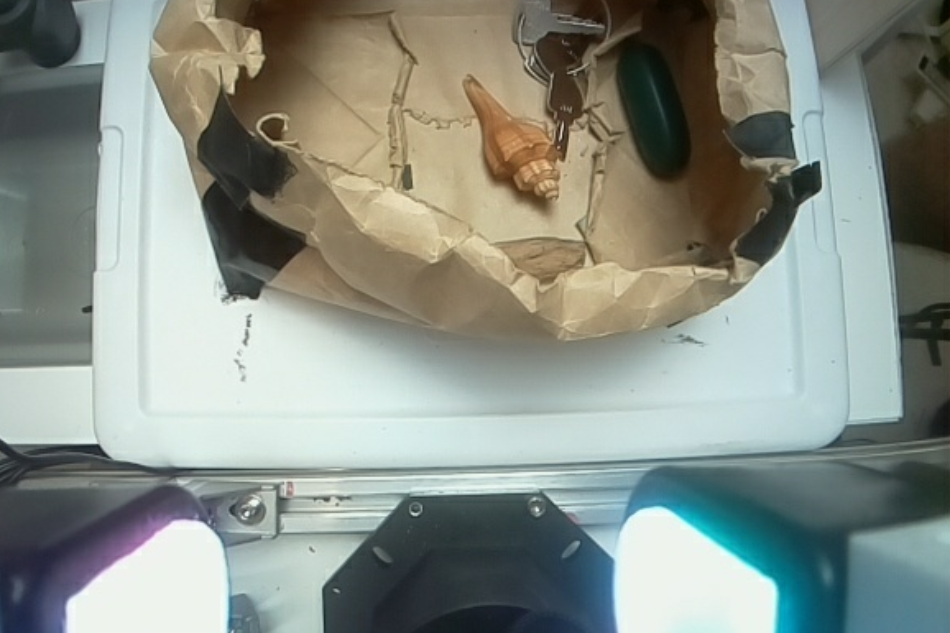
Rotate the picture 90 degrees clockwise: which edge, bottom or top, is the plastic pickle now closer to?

bottom

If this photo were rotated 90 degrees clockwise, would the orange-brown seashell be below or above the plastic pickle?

above

